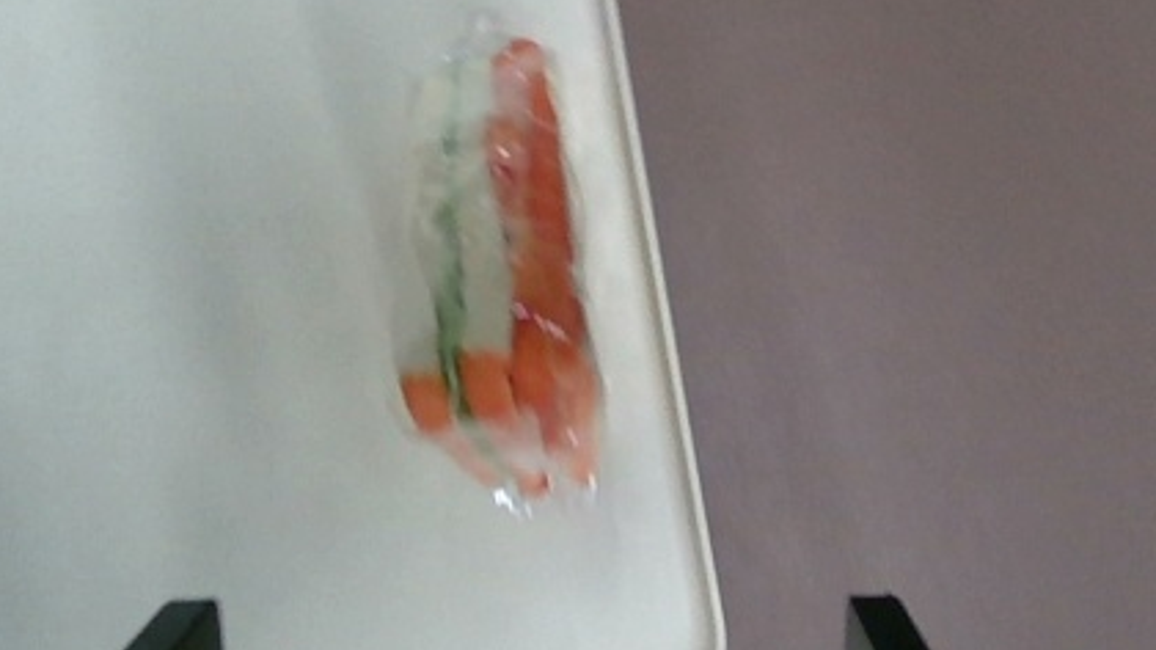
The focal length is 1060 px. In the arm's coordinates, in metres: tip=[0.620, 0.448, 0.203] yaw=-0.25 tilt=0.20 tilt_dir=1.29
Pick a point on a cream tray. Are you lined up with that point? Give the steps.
Cream tray: pixel (133, 133)
Where the gripper would land: (583, 454)
Error right in the image ~ -0.154 m
Error up in the image ~ 0.109 m
Image right, in the arm's axes = (cos(yaw), sin(yaw)) = (cos(-0.25), sin(-0.25)) = (0.969, -0.247)
Image up, in the arm's axes = (-sin(yaw), cos(yaw)) = (0.247, 0.969)
Move = error right * image right + error up * image up = -0.154 * (0.969, -0.247) + 0.109 * (0.247, 0.969) = (-0.122, 0.144) m
New position = tip + move = (0.620, 0.448) + (-0.122, 0.144) = (0.498, 0.592) m
Length of the move = sqrt((-0.122)**2 + 0.144**2) = 0.189 m
Lined up (within 0.02 m)? 0.189 >= 0.02, so no
